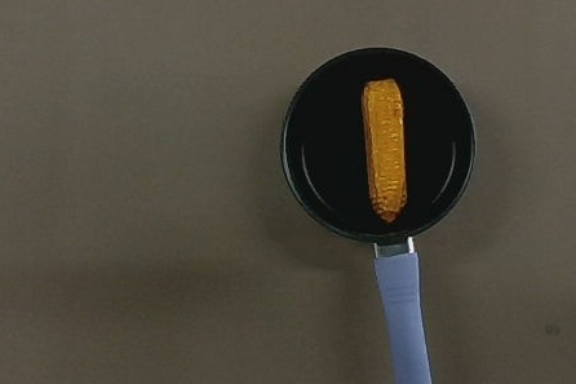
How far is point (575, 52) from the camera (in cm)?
88.7
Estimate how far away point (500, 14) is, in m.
0.890
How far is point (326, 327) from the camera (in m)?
0.851
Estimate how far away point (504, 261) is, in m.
0.858
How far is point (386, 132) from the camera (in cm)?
83.2
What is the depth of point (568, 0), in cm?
89.2
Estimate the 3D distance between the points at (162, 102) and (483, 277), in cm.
36.1
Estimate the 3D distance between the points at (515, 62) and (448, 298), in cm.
24.0
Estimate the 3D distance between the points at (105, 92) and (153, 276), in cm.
18.7
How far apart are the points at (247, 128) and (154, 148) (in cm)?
9.2
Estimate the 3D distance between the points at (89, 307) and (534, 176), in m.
0.447
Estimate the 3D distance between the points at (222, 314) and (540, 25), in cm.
42.2
